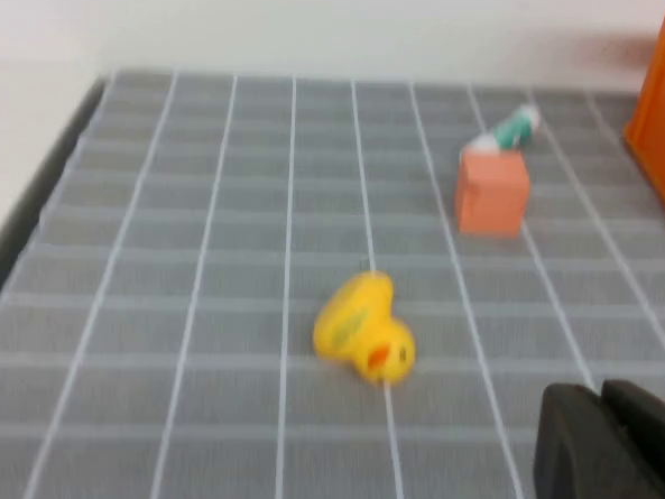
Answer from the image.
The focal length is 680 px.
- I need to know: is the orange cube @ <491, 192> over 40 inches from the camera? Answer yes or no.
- no
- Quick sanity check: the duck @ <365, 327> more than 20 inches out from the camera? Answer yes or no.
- no
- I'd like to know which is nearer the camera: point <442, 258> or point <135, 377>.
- point <135, 377>
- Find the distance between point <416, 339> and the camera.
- 13.7 inches
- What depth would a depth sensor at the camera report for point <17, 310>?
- 13.9 inches
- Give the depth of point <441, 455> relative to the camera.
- 11.5 inches
